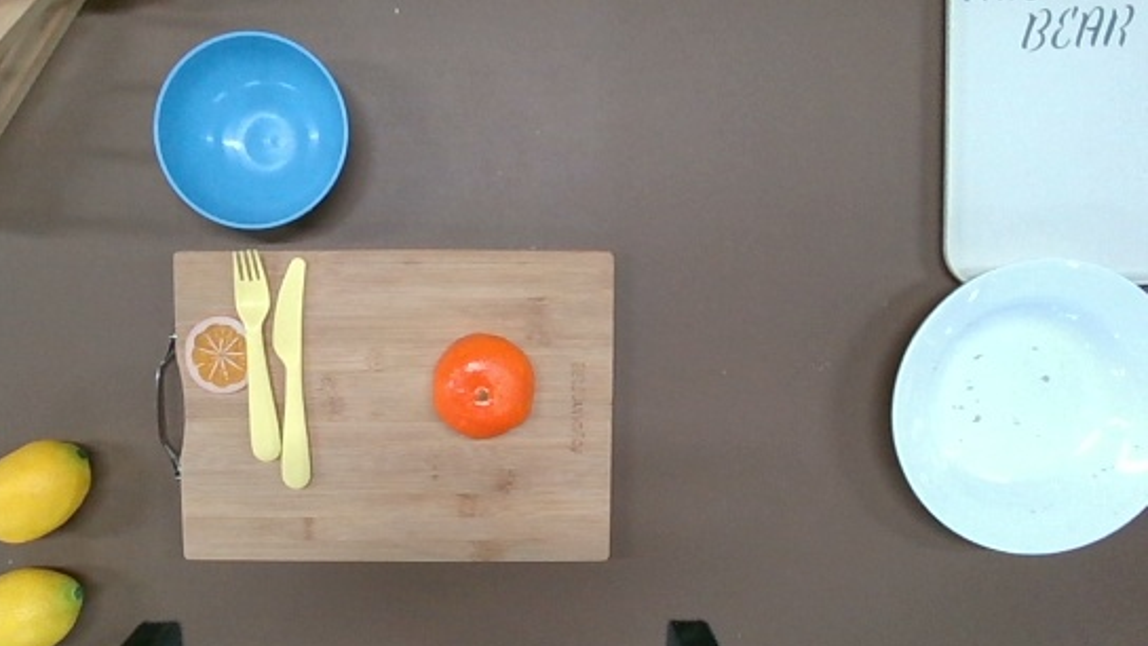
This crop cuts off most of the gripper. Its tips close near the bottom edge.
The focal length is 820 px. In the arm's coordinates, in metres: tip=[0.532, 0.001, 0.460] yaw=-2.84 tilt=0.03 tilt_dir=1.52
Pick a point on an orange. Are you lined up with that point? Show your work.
Orange: pixel (484, 372)
Spot straight below the gripper: (471, 352)
Error right in the image ≈ 0.008 m
Error up in the image ≈ -0.013 m
Image right, in the arm's axes = (cos(yaw), sin(yaw)) = (cos(-2.84), sin(-2.84)) = (-0.955, -0.297)
Image up, in the arm's axes = (-sin(yaw), cos(yaw)) = (0.297, -0.955)
Move = error right · image right + error up · image up = 0.008 · (-0.955, -0.297) + (-0.013) · (0.297, -0.955) = (-0.012, 0.010) m
Goal = tip + move = (0.532, 0.001) + (-0.012, 0.010) = (0.520, 0.011) m
Length of the move = √((-0.012)² + 0.010²) = 0.016 m
Lined up (within 0.02 m)? 0.016 < 0.02, so yes
